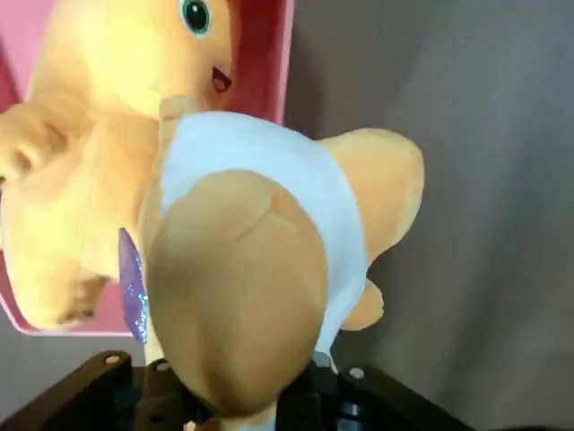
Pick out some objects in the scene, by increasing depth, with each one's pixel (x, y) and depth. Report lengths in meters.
- purple glitter object: [134, 296]; 0.169 m
- pink plastic bin: [261, 82]; 0.302 m

